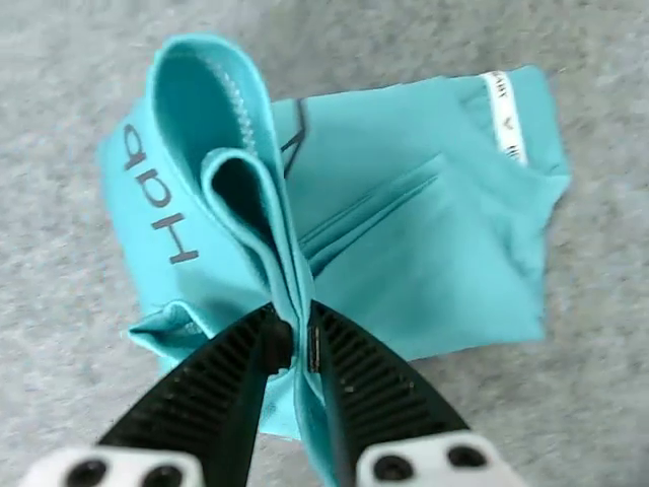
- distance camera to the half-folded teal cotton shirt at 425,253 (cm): 21.2
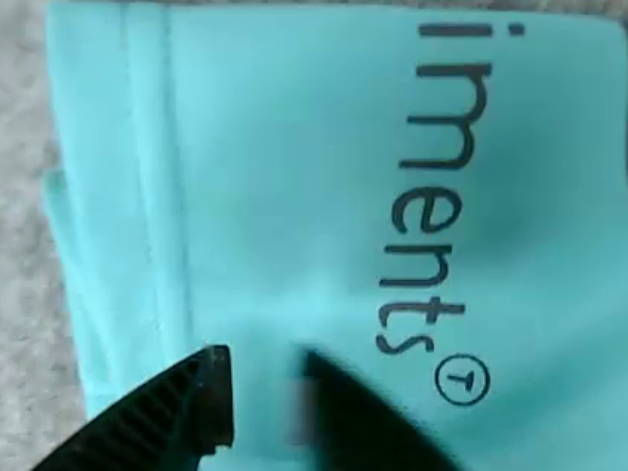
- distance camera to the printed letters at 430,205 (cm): 12.7
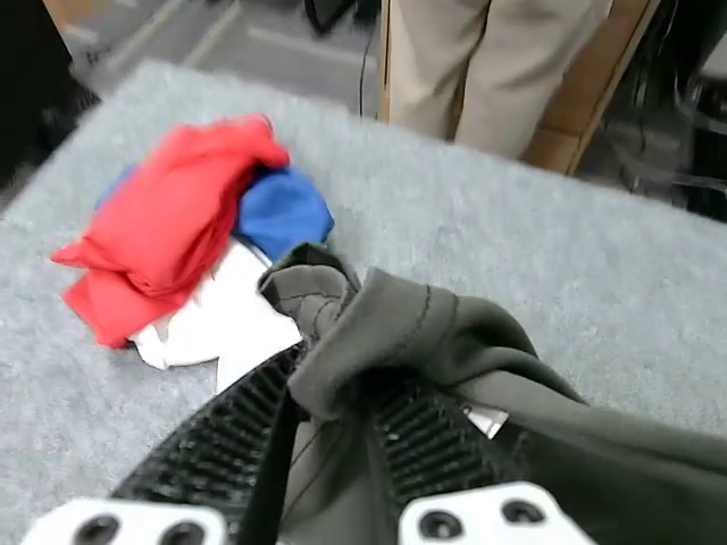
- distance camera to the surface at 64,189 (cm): 55.1
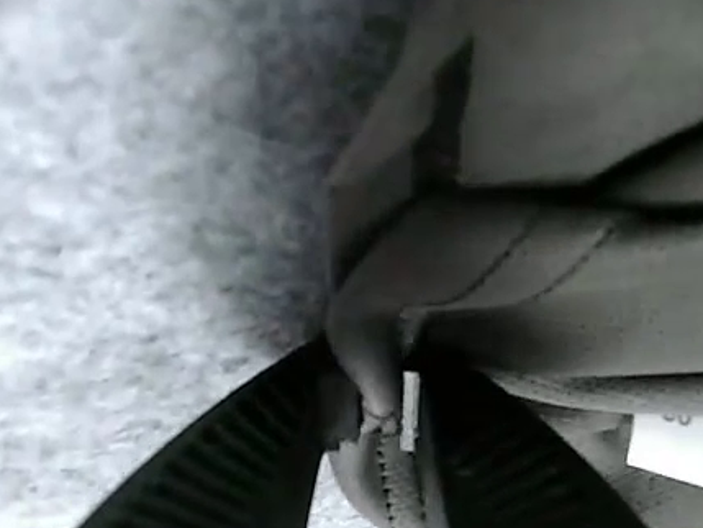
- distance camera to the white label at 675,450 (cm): 14.9
